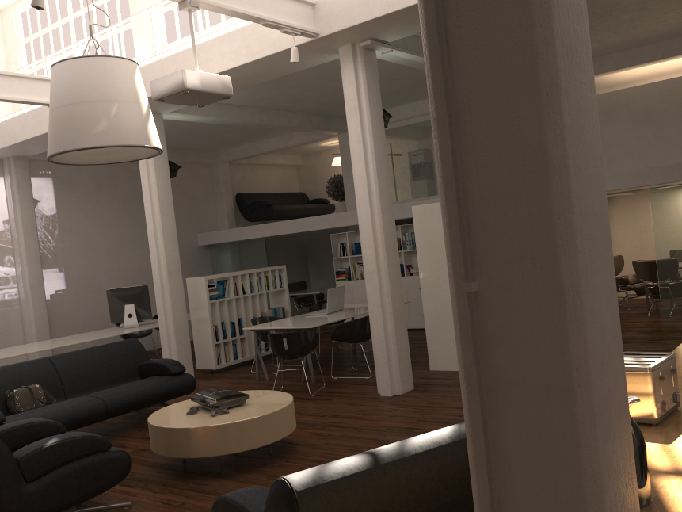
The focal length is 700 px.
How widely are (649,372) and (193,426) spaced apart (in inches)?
191

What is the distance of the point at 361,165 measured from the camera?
993cm

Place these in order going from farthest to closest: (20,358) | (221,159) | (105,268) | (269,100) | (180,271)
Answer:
(221,159) → (105,268) → (20,358) → (269,100) → (180,271)

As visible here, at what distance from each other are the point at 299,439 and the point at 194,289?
5.99m

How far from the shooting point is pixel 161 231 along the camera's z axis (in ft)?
41.9

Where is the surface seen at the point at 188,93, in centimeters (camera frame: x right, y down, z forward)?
(-161, -170, 736)

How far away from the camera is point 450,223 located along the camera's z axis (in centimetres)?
217

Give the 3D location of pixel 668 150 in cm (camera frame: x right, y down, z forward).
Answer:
(645, -209, 1401)

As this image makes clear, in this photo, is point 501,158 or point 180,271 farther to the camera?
point 180,271

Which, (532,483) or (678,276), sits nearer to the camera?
(532,483)

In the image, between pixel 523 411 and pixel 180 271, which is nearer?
pixel 523 411

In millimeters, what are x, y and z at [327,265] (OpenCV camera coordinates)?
(-455, 306, 23572)

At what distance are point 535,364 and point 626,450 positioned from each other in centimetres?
46

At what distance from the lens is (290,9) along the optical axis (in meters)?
8.96

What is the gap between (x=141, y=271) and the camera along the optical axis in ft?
60.7

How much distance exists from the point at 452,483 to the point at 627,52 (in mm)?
12253

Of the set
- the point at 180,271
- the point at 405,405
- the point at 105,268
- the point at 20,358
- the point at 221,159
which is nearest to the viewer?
the point at 405,405

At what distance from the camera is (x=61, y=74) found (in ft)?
26.8

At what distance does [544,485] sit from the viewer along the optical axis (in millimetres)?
2058

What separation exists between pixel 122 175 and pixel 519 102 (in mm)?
17499

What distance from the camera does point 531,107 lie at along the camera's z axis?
1.99 meters

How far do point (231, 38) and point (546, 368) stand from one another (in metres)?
9.23

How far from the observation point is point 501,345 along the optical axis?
2102mm
